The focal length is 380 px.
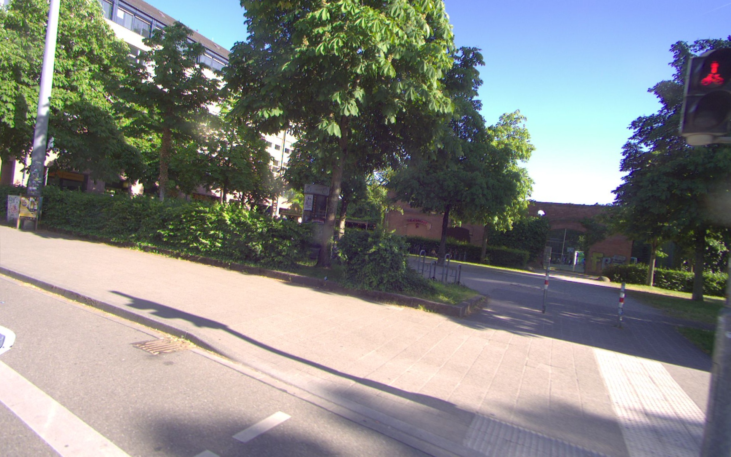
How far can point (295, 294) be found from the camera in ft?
25.6

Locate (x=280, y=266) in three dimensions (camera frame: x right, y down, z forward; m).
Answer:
(-2.21, 0.69, 9.60)

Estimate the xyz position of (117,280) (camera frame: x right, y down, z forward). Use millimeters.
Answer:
(-4709, 764, 7086)

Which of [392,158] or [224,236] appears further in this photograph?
[392,158]

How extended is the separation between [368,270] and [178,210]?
6.62 metres

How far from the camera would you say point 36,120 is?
51.2ft

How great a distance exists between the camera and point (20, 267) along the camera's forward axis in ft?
24.3

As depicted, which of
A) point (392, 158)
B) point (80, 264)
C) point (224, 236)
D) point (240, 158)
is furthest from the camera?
point (240, 158)

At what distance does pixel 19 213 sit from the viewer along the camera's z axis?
45.4 ft

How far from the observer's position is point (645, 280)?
26.0 metres

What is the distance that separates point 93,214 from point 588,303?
16.7m

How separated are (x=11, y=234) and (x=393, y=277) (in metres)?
13.2

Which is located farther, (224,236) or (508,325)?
(224,236)

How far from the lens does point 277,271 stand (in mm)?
9433

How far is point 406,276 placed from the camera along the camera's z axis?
888 centimetres

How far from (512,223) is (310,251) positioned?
24.2 meters

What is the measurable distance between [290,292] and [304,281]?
1.07 metres

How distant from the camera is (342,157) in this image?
10.1 metres

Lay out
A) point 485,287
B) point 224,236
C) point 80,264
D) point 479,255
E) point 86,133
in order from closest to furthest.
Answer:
point 80,264
point 224,236
point 485,287
point 86,133
point 479,255

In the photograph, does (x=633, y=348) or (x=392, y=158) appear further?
(x=392, y=158)

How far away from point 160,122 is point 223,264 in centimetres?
702

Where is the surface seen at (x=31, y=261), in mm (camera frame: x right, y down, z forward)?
(-7362, 473, 8226)

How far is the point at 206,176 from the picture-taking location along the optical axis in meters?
27.3
